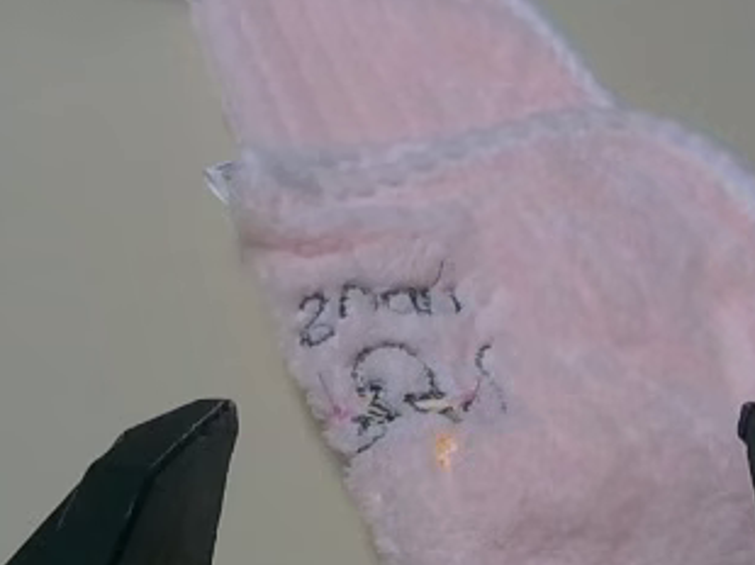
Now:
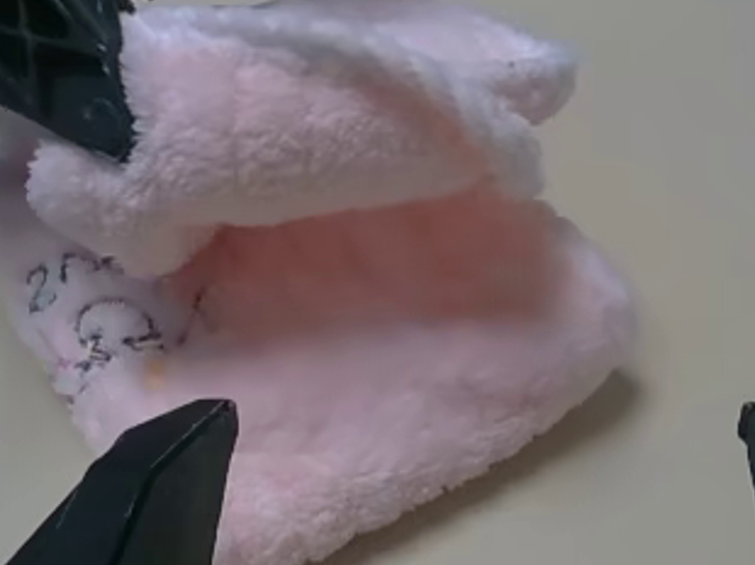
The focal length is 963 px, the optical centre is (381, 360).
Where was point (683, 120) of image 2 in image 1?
[733, 10]
